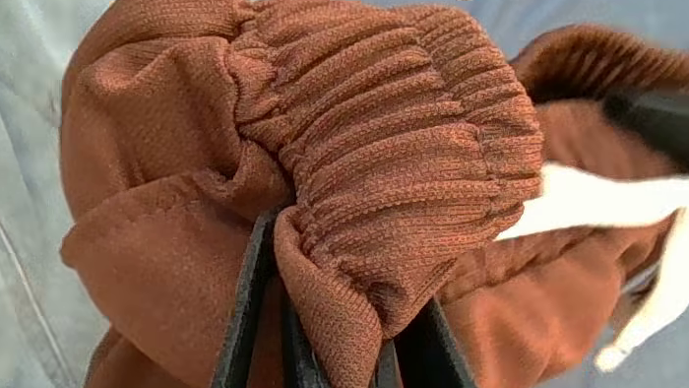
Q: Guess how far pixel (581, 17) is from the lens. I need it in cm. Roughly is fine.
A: 72 cm
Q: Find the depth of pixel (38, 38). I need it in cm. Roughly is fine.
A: 35 cm
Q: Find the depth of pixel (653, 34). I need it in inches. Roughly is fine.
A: 32 in
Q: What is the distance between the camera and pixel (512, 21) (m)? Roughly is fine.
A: 0.65 m
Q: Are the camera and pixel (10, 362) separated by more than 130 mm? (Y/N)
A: Y
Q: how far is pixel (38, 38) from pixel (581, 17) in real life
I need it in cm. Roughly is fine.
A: 57 cm
